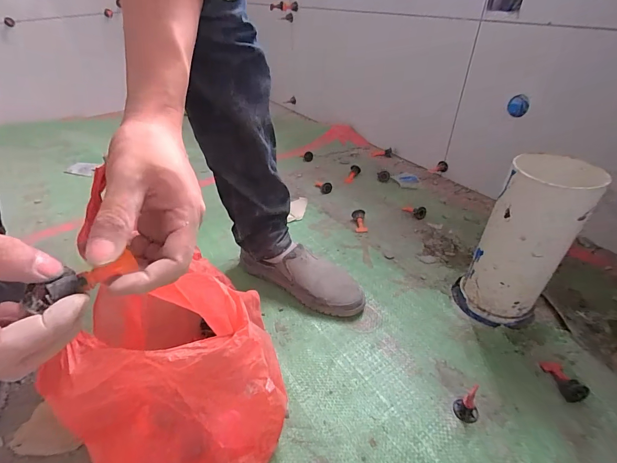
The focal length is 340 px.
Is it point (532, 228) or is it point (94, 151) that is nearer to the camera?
point (532, 228)

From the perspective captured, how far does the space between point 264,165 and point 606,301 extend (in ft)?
2.307

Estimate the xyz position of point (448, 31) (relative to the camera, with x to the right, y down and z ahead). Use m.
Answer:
(0.394, -0.565, 0.980)

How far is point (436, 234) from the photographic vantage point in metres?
0.810

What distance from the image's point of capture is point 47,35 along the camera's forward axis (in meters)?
1.410

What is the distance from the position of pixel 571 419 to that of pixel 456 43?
911 mm

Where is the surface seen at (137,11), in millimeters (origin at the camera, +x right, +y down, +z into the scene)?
(-151, -194, 291)

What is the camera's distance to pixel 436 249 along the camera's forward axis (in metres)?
0.761

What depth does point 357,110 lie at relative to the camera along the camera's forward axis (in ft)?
4.218

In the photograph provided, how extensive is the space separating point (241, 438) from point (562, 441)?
0.422 meters

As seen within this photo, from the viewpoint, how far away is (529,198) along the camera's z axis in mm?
476

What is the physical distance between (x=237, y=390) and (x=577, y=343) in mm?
571

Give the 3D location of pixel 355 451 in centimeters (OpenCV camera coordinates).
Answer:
(6.0, 28.8, 43.9)

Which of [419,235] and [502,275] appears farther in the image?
[419,235]

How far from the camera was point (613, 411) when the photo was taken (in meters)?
0.479

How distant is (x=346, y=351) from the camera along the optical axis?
21.83 inches

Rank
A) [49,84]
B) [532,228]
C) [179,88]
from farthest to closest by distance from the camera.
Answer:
[49,84]
[532,228]
[179,88]

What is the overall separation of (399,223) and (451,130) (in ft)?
1.029

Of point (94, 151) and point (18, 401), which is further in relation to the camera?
point (94, 151)

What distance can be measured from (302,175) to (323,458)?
2.506 ft

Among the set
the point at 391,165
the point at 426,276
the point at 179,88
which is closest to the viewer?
the point at 179,88

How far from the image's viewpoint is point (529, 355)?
56.0cm

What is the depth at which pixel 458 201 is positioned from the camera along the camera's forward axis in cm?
92.4
